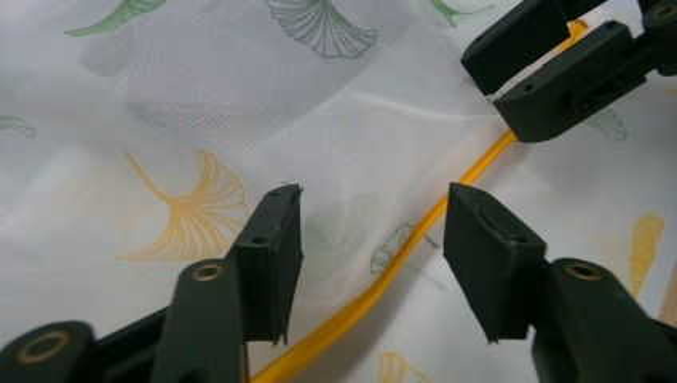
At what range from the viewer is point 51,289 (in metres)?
0.128

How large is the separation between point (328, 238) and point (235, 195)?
0.048 meters

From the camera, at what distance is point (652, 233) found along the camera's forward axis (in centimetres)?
13.9

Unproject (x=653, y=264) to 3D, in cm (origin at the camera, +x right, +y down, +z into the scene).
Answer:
(12.2, 2.8, 13.3)

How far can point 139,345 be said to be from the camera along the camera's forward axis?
0.212 ft

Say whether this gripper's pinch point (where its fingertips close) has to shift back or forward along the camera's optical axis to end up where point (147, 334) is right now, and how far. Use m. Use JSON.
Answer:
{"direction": "back", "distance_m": 0.048}

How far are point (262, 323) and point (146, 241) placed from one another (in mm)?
89

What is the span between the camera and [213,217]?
0.140 m

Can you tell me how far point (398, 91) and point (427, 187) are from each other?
4.6 centimetres

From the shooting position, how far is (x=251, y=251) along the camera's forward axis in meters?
0.073

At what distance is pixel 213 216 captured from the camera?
14.0 cm

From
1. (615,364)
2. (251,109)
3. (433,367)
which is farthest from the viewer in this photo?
(251,109)

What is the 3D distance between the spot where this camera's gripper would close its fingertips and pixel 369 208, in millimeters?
17

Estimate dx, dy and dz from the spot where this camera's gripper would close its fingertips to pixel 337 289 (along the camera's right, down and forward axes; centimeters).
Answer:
(-1.0, 2.6, 0.4)

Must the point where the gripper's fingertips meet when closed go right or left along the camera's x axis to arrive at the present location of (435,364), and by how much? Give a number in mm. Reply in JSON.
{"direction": "right", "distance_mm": 21}

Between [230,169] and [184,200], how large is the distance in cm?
2.3

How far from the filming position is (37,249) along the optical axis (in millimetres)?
136

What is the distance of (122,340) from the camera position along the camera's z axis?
0.207 feet

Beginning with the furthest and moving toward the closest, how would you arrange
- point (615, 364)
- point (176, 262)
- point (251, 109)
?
point (251, 109) → point (176, 262) → point (615, 364)

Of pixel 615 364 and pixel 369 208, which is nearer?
pixel 615 364

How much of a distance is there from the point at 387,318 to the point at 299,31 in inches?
4.90

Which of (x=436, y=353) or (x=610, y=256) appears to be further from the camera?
(x=610, y=256)

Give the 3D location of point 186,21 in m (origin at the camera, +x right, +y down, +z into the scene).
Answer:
(-0.069, -0.077, 0.156)

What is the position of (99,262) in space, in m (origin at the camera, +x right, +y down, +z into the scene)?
(-0.094, 0.028, 0.135)

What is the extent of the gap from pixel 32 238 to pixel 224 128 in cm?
8.8

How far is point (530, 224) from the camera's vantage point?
0.143 metres
